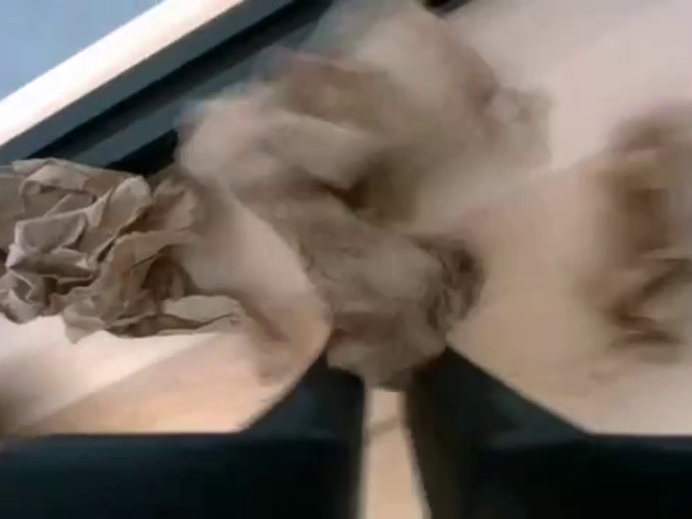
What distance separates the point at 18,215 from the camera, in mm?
It's 109mm away.
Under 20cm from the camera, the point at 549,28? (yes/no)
Yes
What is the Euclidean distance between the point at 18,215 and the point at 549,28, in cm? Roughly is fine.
It's about 14cm.
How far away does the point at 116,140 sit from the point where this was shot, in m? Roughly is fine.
Somewhere near 0.12m.
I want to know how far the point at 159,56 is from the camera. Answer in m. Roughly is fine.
That's 0.12m.
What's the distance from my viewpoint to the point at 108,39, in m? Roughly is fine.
Approximately 0.14m.
